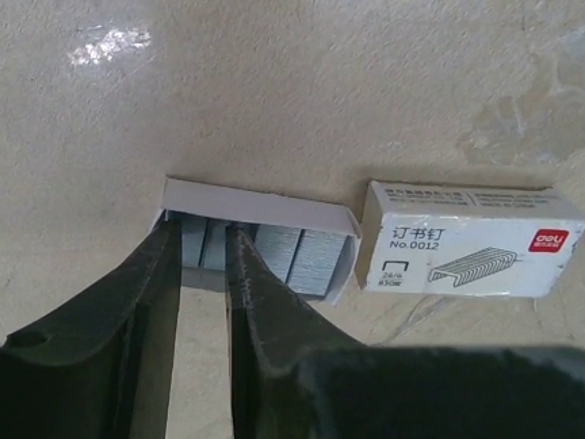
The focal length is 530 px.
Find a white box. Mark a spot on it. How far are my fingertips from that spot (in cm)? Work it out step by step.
Where the fingertips would meet: pixel (202, 232), depth: about 14.8 cm
White box: pixel (435, 239), depth: about 13.9 cm
Ahead = object depth - fingertip depth = 13.9 - 14.8 = -0.9 cm
Right of the fingertips: about 6.2 cm
Down from the fingertips: about 0.0 cm
Total distance = sqrt(ahead^2 + right^2 + down^2) = sqrt((-0.9)^2 + 6.2^2 + 0.0^2) = 6.3 cm
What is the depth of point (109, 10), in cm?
12.5
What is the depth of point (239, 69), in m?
0.13
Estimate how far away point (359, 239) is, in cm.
14.5
